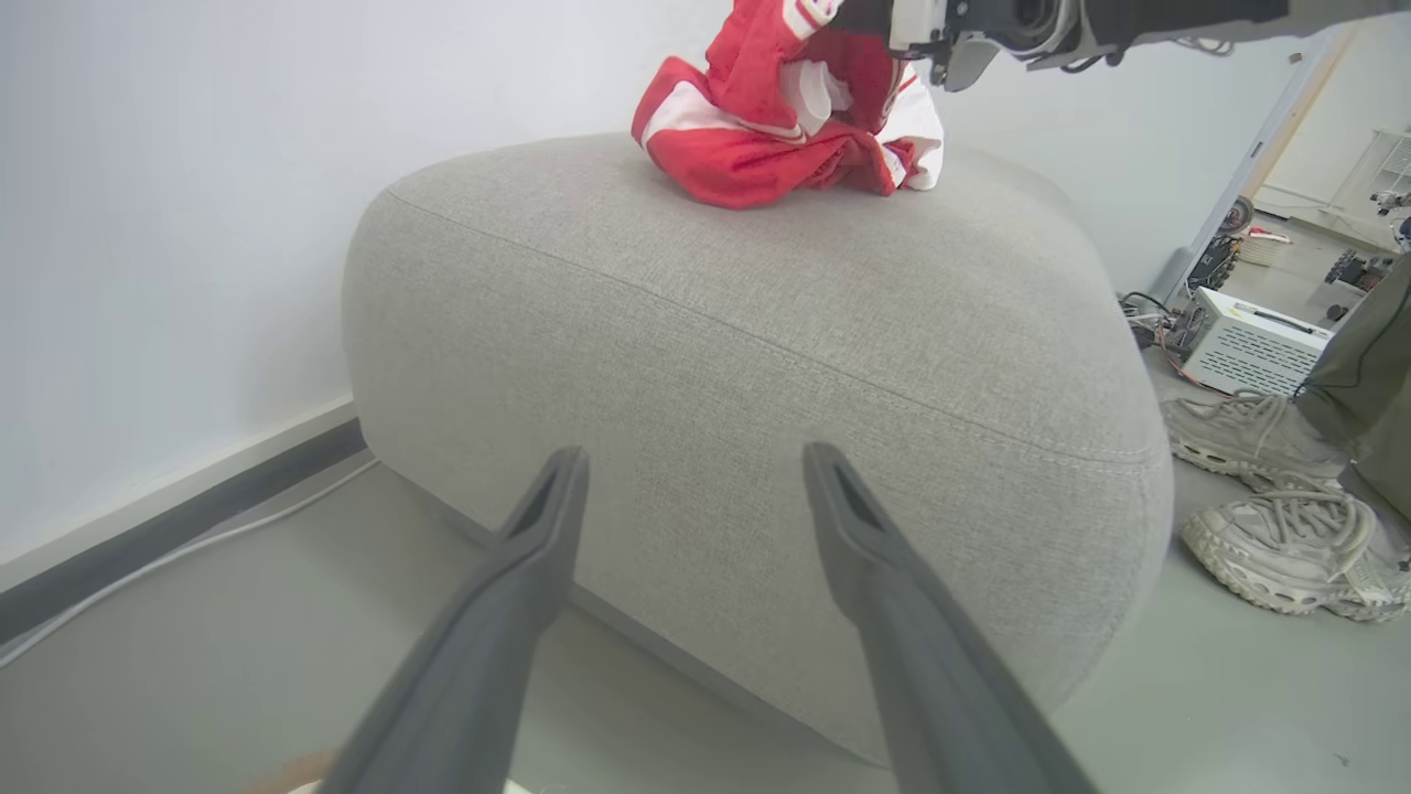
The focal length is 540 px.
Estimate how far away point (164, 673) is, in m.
0.38
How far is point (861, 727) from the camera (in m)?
0.31
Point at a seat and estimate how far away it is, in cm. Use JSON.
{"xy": [718, 363], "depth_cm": 27.7}
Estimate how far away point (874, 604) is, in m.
0.07
